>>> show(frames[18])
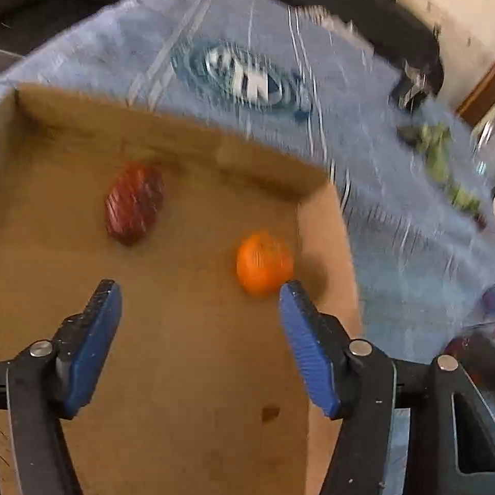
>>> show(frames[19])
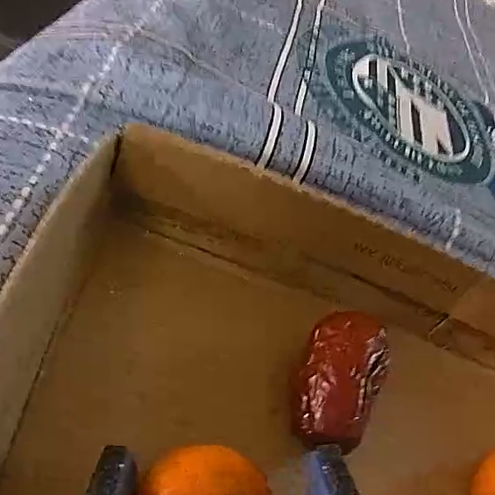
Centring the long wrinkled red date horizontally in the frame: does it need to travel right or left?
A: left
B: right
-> A
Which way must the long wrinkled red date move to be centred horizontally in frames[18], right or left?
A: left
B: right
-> B
